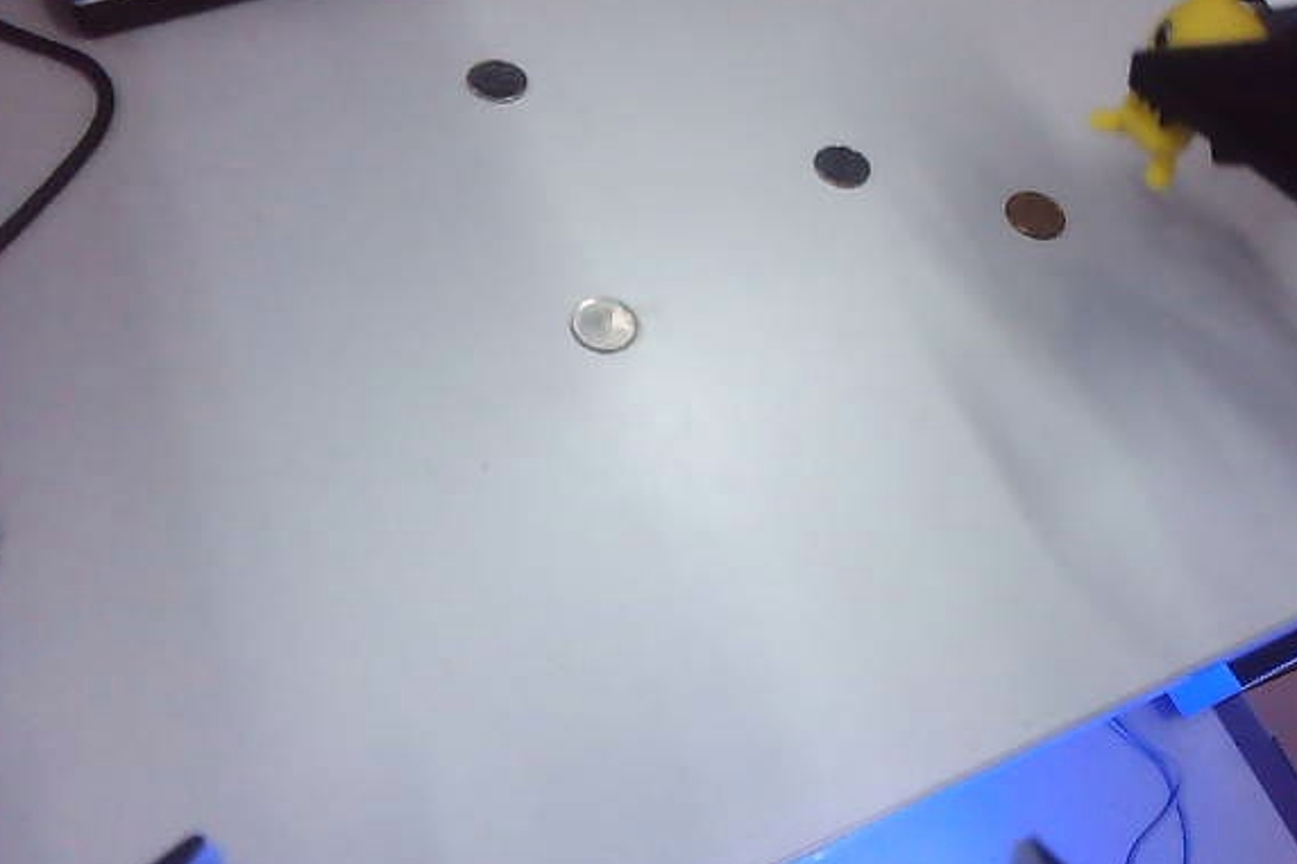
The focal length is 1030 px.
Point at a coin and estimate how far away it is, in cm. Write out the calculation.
Position in the image: (1032, 214)
Endpoints: (1005, 200), (1064, 230)
Size in pixels = sqrt((1064 - 1005)^2 + (230 - 200)^2) = 66 px
Real size ≈ 2.1 cm
Depth = focal length * real size / size in pixels = 1030 * 2.1 / 66 = 32.8 cm
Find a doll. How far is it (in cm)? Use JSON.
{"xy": [1207, 21], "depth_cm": 27.5}
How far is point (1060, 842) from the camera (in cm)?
99.0
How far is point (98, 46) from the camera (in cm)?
31.2
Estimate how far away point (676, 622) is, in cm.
24.8
